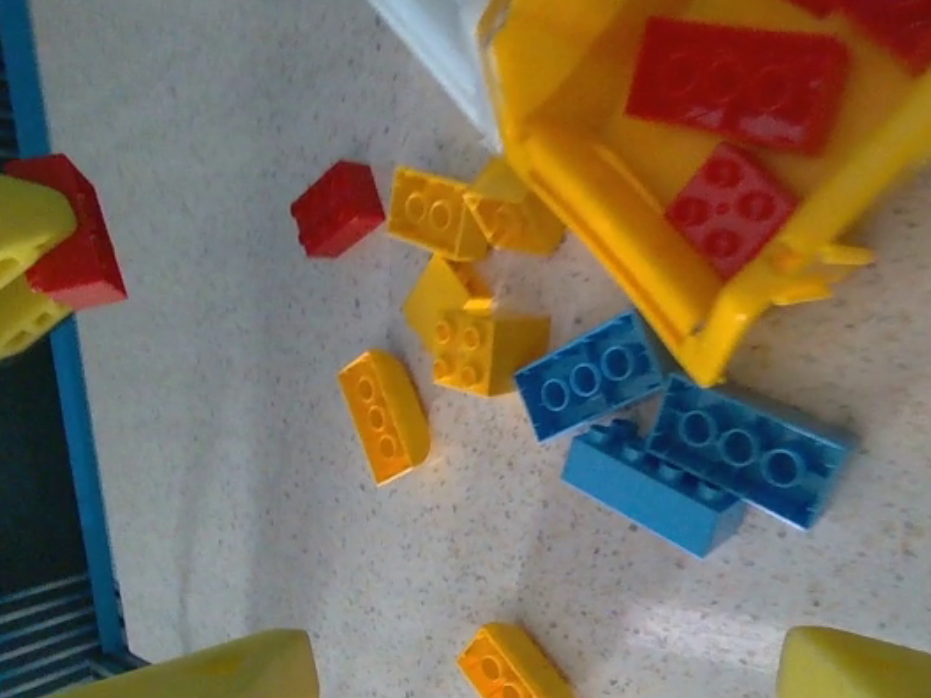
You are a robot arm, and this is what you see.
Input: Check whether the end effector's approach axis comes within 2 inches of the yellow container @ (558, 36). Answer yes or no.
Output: No.
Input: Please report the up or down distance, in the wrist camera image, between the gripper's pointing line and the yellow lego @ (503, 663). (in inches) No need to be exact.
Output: Down: 7 inches.
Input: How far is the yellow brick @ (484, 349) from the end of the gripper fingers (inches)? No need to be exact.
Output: Around 8 inches.
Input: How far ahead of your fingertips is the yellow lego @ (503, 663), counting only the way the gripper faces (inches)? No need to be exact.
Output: Around 7 inches.
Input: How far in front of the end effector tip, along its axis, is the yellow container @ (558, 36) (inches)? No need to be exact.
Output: Around 7 inches.
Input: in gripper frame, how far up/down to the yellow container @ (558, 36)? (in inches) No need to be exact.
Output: Up: 3 inches.
